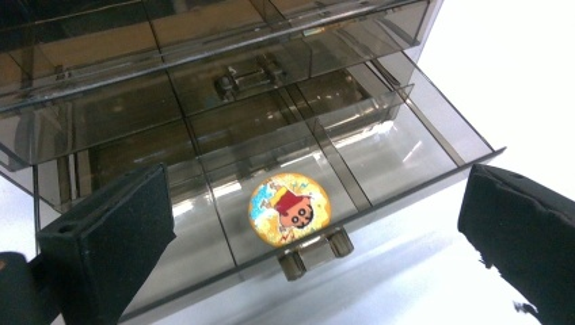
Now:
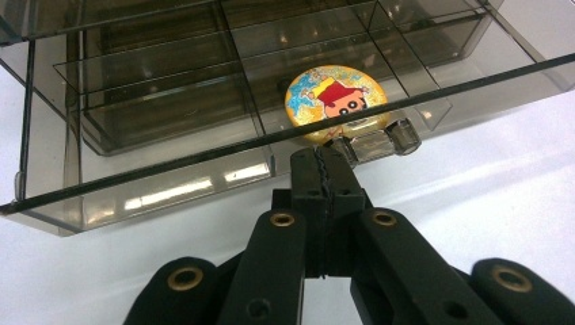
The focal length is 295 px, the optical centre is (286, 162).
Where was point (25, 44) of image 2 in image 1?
[30, 168]
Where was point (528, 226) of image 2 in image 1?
[439, 263]
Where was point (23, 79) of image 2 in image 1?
[30, 191]
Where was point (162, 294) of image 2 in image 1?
on the gripper
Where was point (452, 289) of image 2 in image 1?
on the gripper
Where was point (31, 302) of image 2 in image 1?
out of view
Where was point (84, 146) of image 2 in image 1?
hidden
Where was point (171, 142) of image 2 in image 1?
hidden
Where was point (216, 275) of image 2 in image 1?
on the gripper
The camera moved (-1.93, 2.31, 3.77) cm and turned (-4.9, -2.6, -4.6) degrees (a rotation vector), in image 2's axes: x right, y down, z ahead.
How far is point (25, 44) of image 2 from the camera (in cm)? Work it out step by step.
In image 1: (30, 168)
Lens distortion: small
Without the rotation = (30, 168) rotated by (4.9, 2.6, 4.6) degrees = (53, 124)
Shift in y = 124 - 44 = 80 px
Pixels from centre = 124 - 162 = -38 px
Depth = (focal length × move down - pixels from centre × move ahead) / shift = (295 × 2.31 - (-38) × 3.77) / 80 = (681.45 - (-143.26)) / 80 = 824.71 / 80 = 10.3 cm
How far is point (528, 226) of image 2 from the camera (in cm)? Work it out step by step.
In image 1: (439, 263)
Lens distortion: small
Without the rotation = (439, 263) rotated by (4.9, 2.6, 4.6) degrees = (444, 250)
Shift in x = 444 - 528 = -84 px
Pixels from centre = 444 - 286 = 158 px
Depth = (focal length × move right - pixels from centre × move ahead) / shift = (295 × (-1.93) - 158 × 3.77) / (-84) = (-569.35 - 595.66) / (-84) = -1165.01 / (-84) = 13.9 cm
